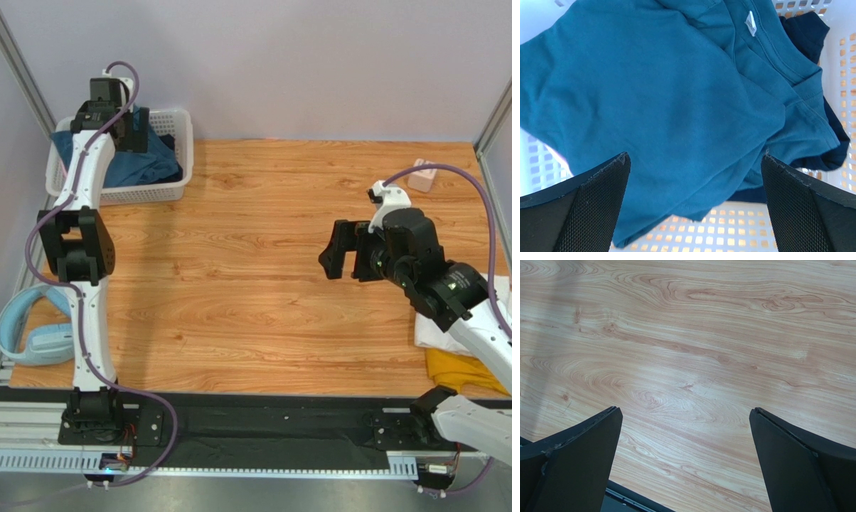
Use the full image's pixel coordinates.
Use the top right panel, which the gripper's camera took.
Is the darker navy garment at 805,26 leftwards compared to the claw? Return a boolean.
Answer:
false
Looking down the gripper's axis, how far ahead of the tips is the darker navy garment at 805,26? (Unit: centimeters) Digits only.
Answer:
14.5
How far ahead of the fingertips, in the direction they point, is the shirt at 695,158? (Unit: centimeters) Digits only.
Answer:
4.5
